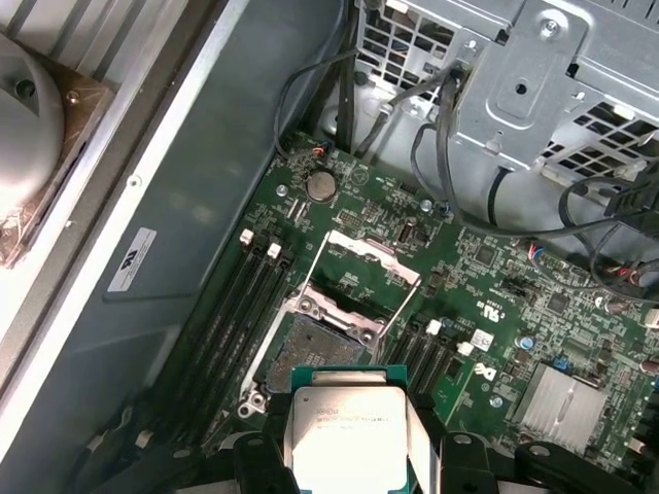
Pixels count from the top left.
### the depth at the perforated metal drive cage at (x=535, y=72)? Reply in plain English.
Close to 20.5 cm.

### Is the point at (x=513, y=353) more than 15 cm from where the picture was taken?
yes

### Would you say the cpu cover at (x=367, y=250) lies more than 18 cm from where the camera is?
yes

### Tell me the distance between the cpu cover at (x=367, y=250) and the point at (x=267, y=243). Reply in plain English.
It comes to 6.8 cm.

